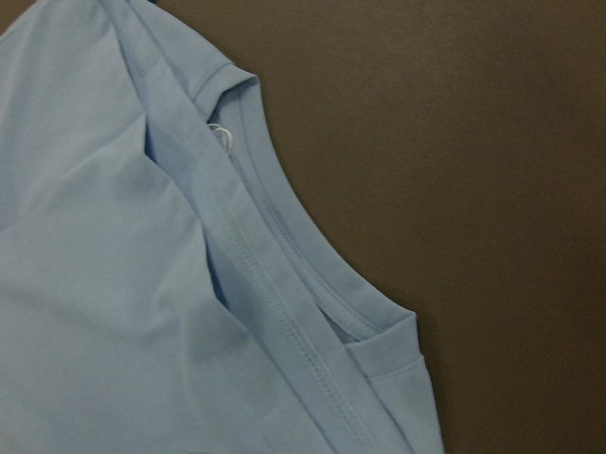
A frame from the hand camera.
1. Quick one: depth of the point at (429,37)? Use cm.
22.3 centimeters
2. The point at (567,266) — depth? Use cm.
18.4 centimeters
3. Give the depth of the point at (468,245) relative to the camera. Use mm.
199 millimeters
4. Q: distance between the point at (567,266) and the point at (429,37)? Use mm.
129 millimeters
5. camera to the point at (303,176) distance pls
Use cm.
23.5 centimeters
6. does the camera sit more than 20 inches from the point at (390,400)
No
